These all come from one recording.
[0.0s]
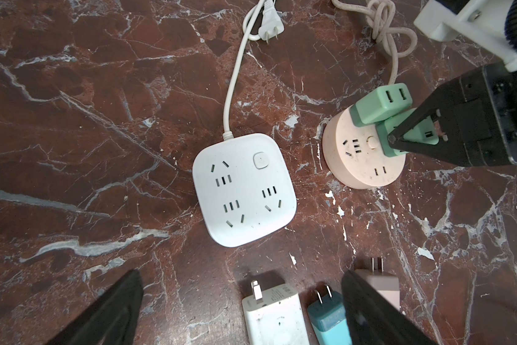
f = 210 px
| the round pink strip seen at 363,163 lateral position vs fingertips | 5.7 in to the right |
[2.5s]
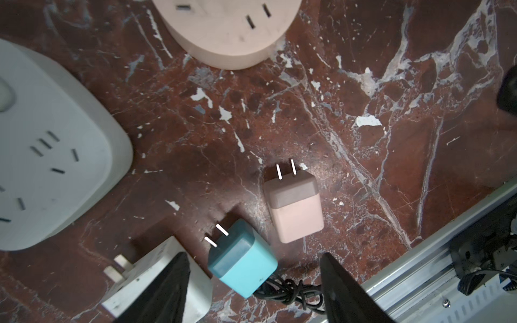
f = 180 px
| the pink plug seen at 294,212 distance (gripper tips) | 2.3 in |
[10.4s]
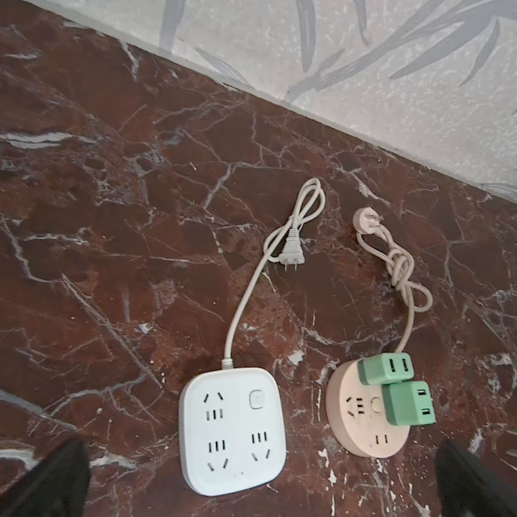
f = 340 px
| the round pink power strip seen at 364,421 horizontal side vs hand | right |
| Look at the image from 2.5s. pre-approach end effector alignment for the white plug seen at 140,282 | 3.2 in to the left / 1.6 in down |
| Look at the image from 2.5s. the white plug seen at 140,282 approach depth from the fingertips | 0.7 in |
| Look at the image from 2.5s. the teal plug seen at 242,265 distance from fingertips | 2.2 in |
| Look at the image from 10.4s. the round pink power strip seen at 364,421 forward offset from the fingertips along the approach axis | 8.1 in |
